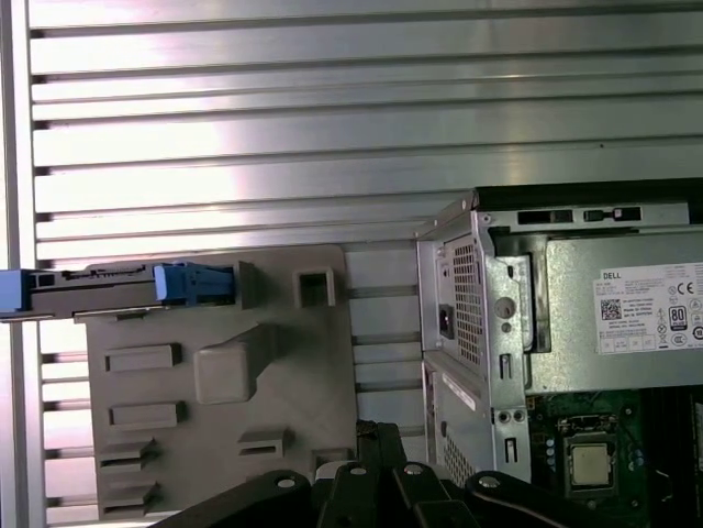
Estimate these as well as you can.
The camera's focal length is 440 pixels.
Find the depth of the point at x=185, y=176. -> Estimated at 37.0cm.
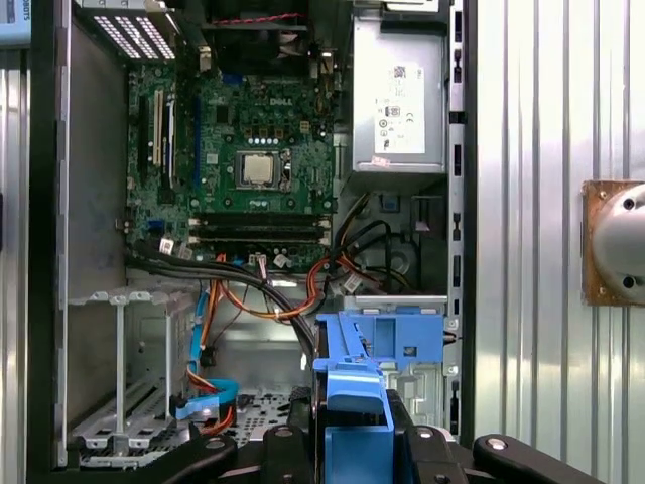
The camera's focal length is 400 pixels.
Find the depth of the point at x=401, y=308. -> Estimated at 33.2cm.
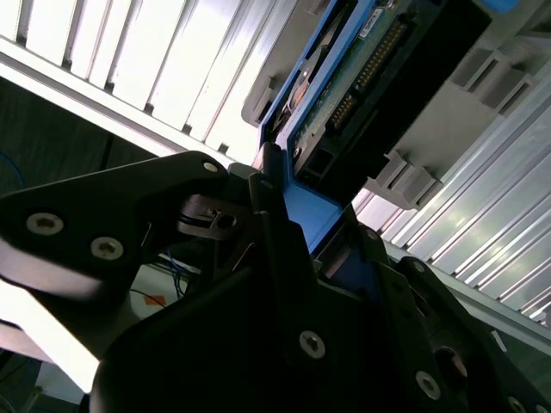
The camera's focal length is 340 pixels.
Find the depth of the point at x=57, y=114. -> Estimated at 119.7cm.
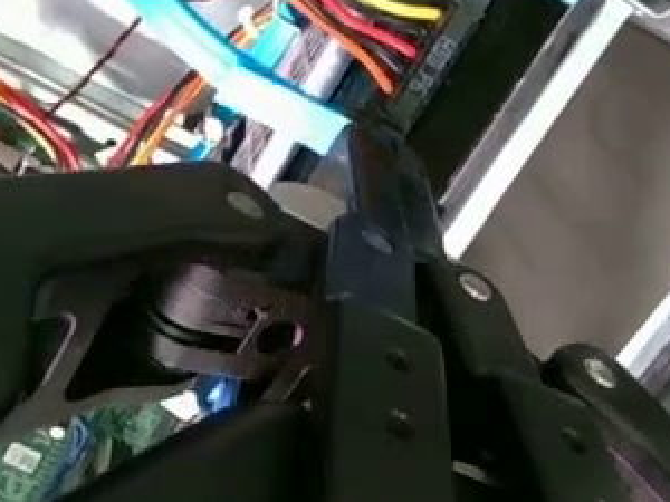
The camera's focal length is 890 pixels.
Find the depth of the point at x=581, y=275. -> Estimated at 24.4cm.
